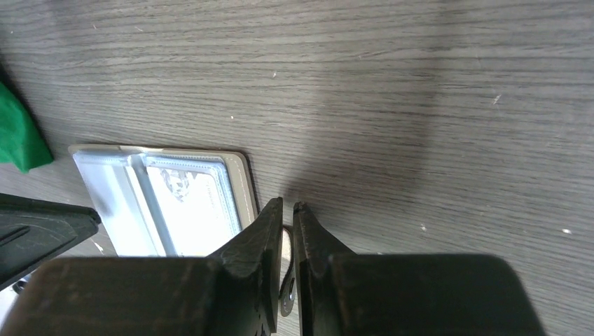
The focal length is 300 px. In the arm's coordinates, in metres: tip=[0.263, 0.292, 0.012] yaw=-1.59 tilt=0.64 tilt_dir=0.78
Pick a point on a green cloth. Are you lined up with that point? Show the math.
Green cloth: pixel (23, 148)
Spot straight below the gripper: (290, 205)
Offset right in the picture ≈ -0.235 m
Offset up in the picture ≈ -0.007 m (measured parallel to the ground, though from here the point appears above the landing spot)
Picture right, in the arm's axes = (cos(yaw), sin(yaw)) = (cos(-1.59), sin(-1.59)) = (-0.019, -1.000)
Picture up, in the arm's axes = (-sin(yaw), cos(yaw)) = (1.000, -0.019)
Move = offset right × picture right + offset up × picture up = -0.235 × (-0.019, -1.000) + (-0.007) × (1.000, -0.019) = (-0.003, 0.235) m
Target = tip + move = (0.263, 0.292) + (-0.003, 0.235) = (0.260, 0.527) m
Distance to move = √((-0.003)² + 0.235²) = 0.235 m
Lined up (within 0.02 m)? 0.235 ≥ 0.02, so no
